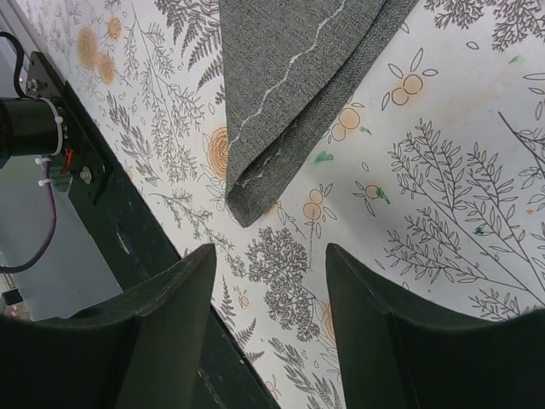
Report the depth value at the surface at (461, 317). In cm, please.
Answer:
approximately 7.4 cm
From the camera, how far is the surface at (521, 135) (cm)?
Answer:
approximately 14.3 cm
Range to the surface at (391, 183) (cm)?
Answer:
approximately 18.1 cm
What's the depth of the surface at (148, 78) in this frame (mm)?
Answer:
approximately 286 mm
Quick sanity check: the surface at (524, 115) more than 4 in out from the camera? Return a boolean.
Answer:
true
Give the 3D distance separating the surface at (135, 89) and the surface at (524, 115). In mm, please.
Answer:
approximately 289 mm
